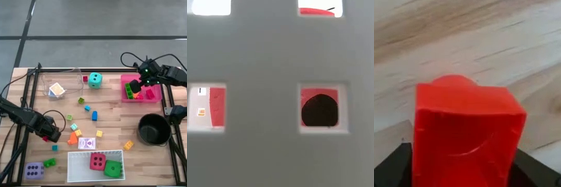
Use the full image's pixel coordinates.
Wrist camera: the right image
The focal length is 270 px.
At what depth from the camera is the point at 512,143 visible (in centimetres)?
8.1

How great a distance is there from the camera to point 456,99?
8.3 cm

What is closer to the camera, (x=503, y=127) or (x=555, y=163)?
(x=503, y=127)

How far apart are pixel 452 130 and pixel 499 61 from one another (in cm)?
4.5

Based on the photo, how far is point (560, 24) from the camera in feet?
0.364

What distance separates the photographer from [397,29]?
0.098 metres

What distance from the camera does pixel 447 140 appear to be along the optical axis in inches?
3.03

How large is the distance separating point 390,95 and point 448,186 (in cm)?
4.6

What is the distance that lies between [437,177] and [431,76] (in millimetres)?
43

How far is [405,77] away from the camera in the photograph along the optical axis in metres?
0.106

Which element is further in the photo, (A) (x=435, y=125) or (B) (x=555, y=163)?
(B) (x=555, y=163)

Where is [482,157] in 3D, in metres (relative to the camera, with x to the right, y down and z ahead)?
(0.004, 0.019, 0.081)

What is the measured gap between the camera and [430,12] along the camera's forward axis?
98 mm

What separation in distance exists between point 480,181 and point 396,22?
0.063 meters

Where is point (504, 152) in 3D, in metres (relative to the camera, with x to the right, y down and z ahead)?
(0.011, 0.018, 0.081)

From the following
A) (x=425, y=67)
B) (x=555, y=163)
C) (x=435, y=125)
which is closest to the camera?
(x=435, y=125)

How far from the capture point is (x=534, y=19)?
0.108m
